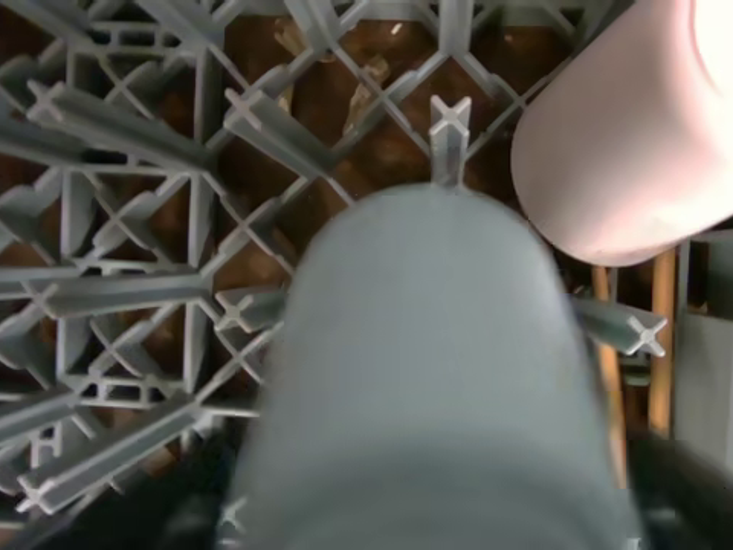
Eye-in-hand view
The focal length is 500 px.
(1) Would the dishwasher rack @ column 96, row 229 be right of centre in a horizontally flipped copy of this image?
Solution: yes
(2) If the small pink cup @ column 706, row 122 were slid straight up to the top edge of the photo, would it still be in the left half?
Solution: no
